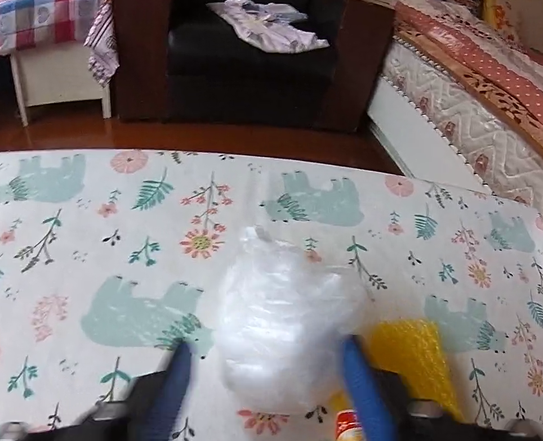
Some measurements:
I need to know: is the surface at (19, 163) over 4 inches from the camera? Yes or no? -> Yes
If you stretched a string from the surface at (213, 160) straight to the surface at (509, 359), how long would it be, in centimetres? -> It's about 22.5 centimetres.
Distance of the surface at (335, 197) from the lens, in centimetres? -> I'd say 22.4 centimetres.
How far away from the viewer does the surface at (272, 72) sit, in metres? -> I'd say 1.056 metres.
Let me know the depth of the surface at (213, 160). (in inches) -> 8.7 inches or so.
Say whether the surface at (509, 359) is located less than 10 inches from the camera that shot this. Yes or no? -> Yes
